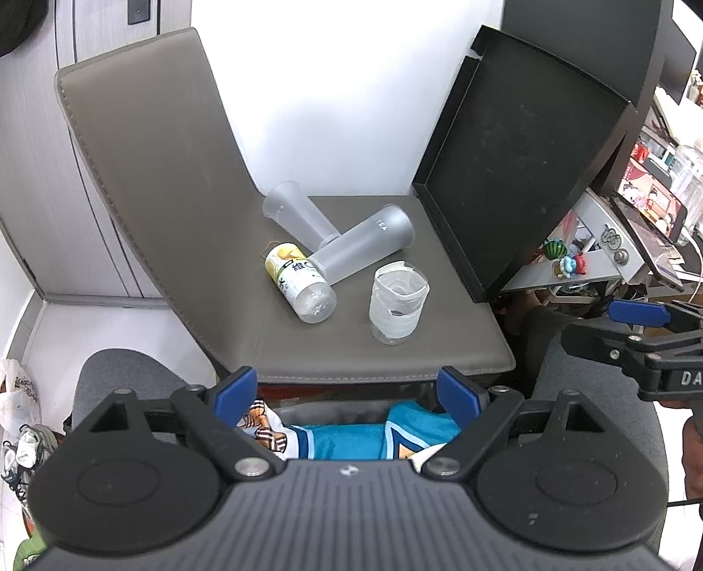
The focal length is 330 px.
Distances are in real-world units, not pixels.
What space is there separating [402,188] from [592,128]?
47.9cm

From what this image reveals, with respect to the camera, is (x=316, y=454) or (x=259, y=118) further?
(x=259, y=118)

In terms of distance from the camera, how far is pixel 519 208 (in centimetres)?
46.2

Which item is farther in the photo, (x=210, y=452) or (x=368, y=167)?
(x=368, y=167)

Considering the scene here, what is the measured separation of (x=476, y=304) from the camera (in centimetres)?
53.1

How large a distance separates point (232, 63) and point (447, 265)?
551mm

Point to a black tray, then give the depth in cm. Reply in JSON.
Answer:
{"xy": [519, 176], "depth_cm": 45.4}

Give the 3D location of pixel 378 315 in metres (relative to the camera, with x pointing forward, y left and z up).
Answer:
(0.423, -0.039, -0.030)

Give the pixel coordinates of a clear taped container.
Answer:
(398, 303)

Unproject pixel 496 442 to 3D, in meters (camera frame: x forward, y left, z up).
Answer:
(0.070, -0.037, -0.038)

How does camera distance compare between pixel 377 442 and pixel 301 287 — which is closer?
pixel 377 442

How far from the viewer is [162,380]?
0.988 feet

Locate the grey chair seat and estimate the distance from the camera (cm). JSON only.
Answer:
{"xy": [440, 352], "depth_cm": 45.9}

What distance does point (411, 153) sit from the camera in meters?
0.660

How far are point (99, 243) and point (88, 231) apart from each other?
0.050 metres

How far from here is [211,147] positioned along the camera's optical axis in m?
0.432

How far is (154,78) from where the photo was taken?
0.262 m

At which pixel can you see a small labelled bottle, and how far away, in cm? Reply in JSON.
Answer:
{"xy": [299, 281], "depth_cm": 45.0}

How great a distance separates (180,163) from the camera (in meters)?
0.337

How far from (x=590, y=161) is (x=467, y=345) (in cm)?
32.4

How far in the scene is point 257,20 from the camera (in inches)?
15.66
